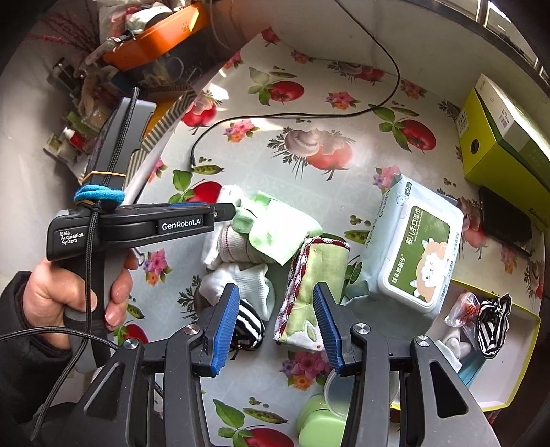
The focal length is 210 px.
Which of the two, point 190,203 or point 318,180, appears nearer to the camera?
point 190,203

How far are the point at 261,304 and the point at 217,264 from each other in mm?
69

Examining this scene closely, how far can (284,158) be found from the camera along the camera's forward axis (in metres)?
0.282

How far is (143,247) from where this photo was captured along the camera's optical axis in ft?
0.955

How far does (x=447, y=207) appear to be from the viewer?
16.3 cm

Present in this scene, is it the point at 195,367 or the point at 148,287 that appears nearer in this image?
the point at 195,367

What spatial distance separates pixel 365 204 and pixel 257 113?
234 millimetres

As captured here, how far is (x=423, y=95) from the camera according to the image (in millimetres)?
274

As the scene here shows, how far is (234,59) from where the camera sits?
0.974ft

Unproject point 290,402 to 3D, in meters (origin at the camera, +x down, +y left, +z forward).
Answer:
(0.198, -0.019, 0.191)

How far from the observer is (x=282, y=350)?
0.698 feet

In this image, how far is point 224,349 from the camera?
78 millimetres

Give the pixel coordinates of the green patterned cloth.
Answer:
(313, 292)

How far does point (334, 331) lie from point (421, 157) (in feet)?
0.976

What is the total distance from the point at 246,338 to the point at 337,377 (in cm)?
9.7

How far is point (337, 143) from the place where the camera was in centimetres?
27.4

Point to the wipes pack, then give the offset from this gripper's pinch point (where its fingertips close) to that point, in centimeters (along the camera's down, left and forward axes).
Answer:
(413,248), offset (-2.4, -11.9, 2.6)

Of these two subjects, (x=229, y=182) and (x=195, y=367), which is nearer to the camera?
(x=195, y=367)

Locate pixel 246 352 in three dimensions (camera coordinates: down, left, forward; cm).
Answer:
(13.9, 3.3, 22.0)
